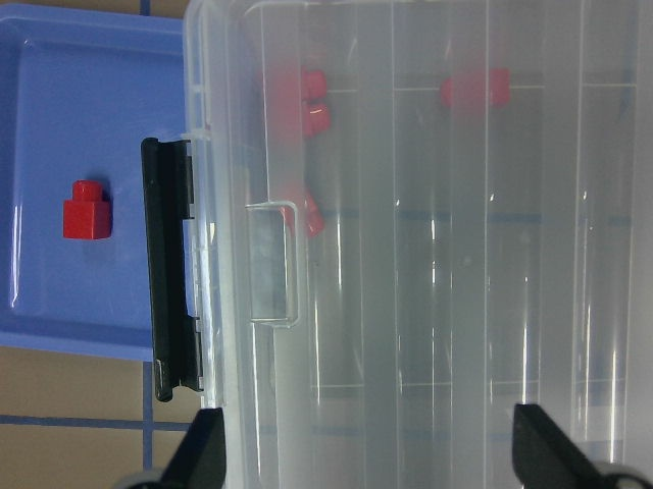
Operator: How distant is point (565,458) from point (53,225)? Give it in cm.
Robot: Around 51 centimeters.
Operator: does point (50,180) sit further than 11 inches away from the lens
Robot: Yes.
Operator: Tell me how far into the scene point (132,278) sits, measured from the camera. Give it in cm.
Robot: About 49 centimeters from the camera.
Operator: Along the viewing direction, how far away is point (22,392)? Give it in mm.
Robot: Estimated at 506 millimeters.
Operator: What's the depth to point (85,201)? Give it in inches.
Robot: Roughly 18 inches from the viewpoint.
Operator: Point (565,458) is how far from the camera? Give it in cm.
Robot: The depth is 11 centimeters.
